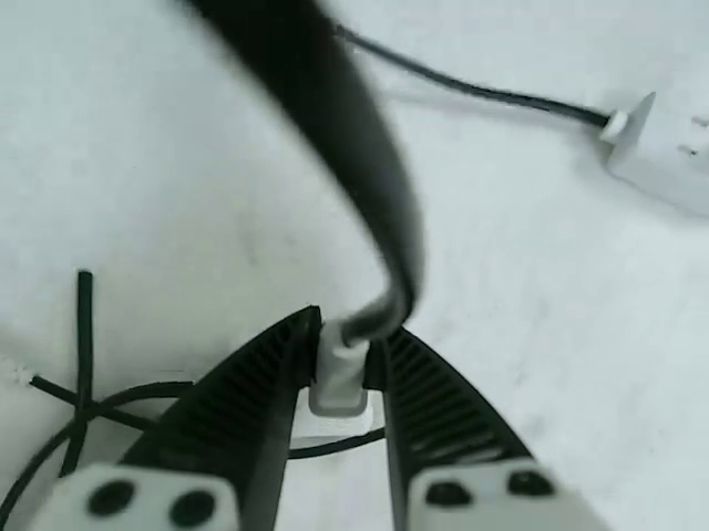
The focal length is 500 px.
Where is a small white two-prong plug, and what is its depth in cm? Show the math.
Position in the image: (335, 387)
Endpoints: (316, 367), (363, 372)
Apparent span = √((363 - 316)² + (372 - 367)²) = 47 px
Actual span ≈ 1.2 cm
Distance from the camera = focal length × actual span / apparent span = 500 × 1.2 / 47 = 12.8 cm
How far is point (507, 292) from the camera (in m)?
0.18
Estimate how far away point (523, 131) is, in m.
0.20
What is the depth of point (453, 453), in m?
0.09
